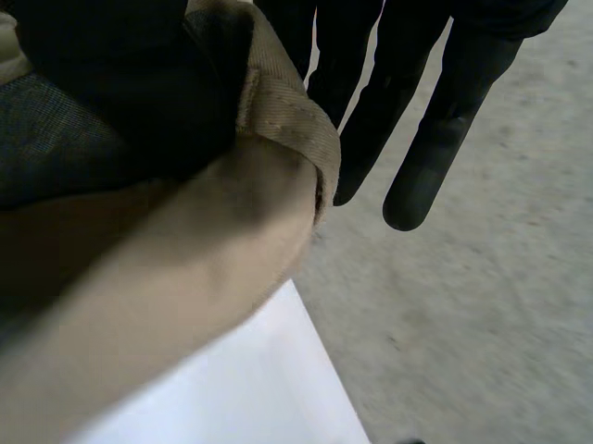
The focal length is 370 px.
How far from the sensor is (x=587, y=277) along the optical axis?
1.628 ft

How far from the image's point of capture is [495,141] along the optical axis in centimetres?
53.5

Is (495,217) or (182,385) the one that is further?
(495,217)

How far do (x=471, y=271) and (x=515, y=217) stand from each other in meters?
0.10

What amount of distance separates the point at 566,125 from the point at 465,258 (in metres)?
0.23

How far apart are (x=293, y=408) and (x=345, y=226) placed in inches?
11.46

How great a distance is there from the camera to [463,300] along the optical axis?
54.8cm

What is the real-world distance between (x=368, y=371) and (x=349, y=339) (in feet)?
0.19

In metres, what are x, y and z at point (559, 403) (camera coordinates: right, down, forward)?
(0.372, 0.259, 0.506)

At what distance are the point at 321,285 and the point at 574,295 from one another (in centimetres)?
36.4

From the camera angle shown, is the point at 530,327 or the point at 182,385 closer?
the point at 182,385

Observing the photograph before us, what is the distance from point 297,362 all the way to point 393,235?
244mm

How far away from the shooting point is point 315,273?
625 mm

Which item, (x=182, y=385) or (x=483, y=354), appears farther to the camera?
(x=483, y=354)

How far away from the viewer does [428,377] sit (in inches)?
22.17

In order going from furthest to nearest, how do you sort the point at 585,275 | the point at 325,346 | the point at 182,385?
the point at 325,346 > the point at 585,275 > the point at 182,385

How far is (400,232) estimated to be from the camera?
0.58 m

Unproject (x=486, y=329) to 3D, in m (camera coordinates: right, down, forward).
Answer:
(0.287, 0.165, 0.537)

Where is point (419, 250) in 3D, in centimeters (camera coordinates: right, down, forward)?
(19.7, 4.9, 57.0)

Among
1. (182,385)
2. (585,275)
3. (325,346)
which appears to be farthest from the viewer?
(325,346)

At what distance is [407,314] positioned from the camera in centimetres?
57.5

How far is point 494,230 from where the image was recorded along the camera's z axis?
21.06 inches

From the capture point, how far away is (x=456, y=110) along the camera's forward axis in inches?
4.93
